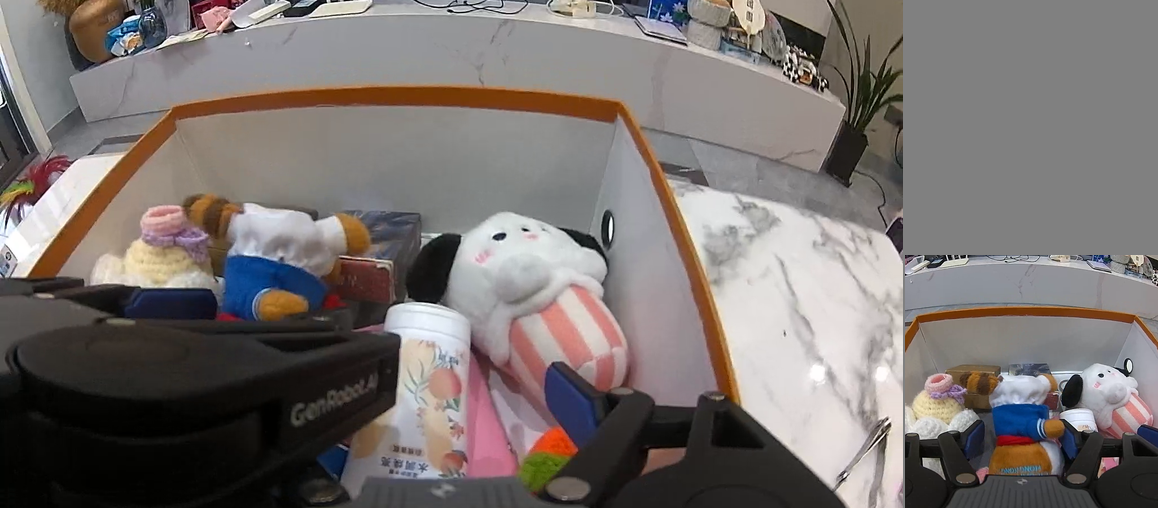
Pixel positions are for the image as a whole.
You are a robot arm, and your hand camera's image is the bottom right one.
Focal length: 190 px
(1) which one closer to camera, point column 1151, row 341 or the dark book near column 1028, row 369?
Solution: point column 1151, row 341
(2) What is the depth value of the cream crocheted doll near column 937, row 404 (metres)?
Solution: 0.154
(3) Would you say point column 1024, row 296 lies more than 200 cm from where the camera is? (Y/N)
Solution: N
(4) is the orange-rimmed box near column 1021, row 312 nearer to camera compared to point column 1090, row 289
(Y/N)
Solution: Y
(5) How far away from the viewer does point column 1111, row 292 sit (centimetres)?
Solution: 119.4
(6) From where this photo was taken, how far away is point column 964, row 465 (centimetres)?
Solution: 6.7
